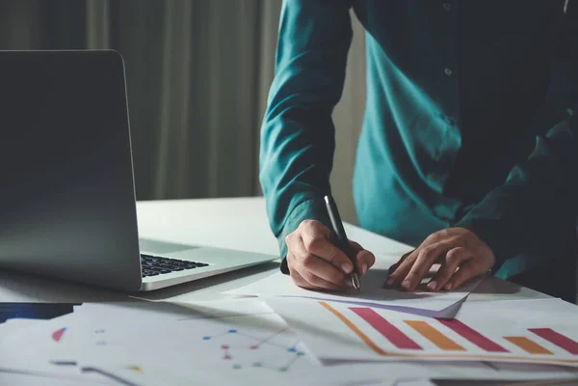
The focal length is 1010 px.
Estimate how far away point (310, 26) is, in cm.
158.3
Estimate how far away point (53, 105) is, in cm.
114.3
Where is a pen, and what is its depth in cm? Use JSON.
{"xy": [342, 237], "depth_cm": 128.4}
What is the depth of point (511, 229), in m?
1.41
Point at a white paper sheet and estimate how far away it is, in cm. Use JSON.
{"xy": [366, 293], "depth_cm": 123.1}
